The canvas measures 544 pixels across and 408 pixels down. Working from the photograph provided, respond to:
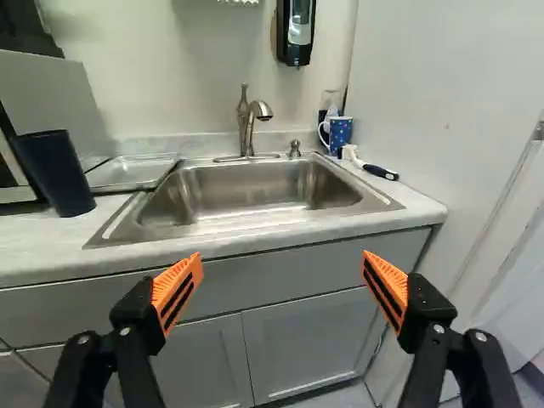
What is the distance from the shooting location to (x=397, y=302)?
4.83 inches

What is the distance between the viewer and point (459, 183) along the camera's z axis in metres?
0.402

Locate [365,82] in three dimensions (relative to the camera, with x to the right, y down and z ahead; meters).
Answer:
(0.286, -0.432, 0.658)

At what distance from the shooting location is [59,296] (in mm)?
325

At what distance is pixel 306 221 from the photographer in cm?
39.4

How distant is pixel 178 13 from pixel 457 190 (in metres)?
0.915

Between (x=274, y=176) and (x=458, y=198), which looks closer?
(x=458, y=198)

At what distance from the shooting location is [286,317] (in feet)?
1.562

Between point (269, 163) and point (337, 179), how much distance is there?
266mm

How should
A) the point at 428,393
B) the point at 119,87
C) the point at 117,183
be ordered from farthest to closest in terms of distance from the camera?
the point at 119,87 → the point at 117,183 → the point at 428,393

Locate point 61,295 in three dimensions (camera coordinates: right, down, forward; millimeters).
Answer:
(-361, 136, 325)

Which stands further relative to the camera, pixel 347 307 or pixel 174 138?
pixel 174 138

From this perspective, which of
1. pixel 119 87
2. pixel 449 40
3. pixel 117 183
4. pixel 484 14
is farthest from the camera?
pixel 119 87

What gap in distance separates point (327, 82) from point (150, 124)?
691mm

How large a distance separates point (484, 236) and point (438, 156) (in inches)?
7.39

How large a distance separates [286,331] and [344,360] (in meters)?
0.300

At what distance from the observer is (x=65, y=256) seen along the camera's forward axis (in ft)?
1.047

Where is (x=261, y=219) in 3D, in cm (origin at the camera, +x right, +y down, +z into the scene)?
(-3.4, 1.3, 40.2)

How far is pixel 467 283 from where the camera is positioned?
402 millimetres

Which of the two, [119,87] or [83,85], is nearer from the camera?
[83,85]

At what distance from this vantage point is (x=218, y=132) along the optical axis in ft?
2.612

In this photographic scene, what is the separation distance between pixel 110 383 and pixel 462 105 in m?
0.960

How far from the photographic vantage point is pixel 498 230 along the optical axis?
1.127ft
